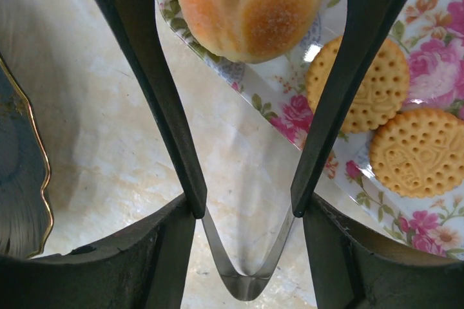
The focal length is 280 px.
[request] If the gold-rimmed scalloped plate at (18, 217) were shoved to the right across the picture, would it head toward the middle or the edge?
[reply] the middle
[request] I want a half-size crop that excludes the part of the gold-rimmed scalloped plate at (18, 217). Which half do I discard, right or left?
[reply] left
